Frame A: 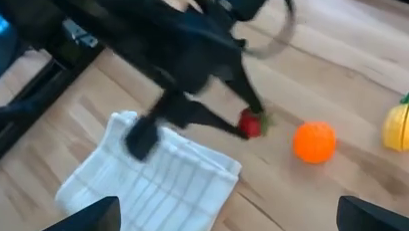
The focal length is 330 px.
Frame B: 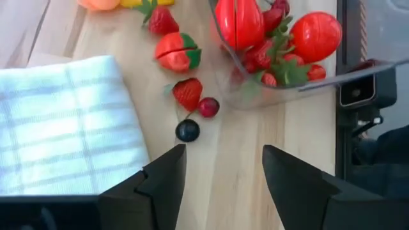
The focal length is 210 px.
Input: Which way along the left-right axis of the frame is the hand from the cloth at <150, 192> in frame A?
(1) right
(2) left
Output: 1
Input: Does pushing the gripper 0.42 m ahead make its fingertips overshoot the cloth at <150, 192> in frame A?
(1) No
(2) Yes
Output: 2
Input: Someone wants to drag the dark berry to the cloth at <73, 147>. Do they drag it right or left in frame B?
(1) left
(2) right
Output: 1
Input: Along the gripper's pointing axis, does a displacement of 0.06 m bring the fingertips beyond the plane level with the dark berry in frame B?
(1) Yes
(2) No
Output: 2
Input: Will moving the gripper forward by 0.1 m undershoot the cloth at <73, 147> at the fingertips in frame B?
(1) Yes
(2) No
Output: 2
